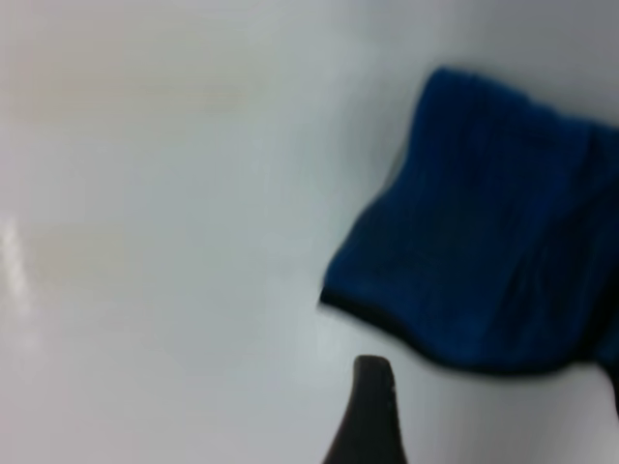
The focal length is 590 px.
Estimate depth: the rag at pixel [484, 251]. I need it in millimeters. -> 218 mm
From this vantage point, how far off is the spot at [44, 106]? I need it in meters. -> 0.21 m
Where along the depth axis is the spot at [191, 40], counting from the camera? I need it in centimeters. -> 20 cm
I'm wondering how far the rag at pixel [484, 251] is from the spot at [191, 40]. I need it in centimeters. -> 13 cm
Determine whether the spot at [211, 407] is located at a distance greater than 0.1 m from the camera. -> yes
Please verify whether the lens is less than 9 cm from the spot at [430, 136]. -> no
